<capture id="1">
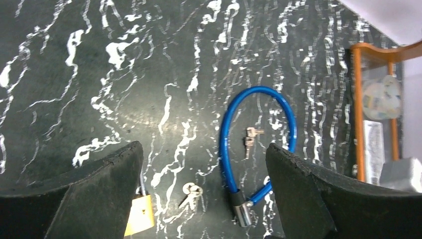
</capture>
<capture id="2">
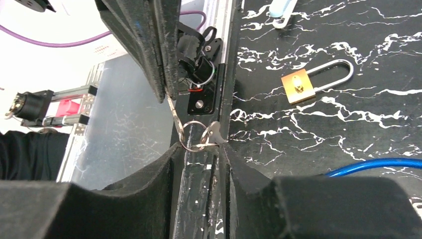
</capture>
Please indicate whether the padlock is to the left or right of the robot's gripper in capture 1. Left.
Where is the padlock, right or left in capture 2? Right.
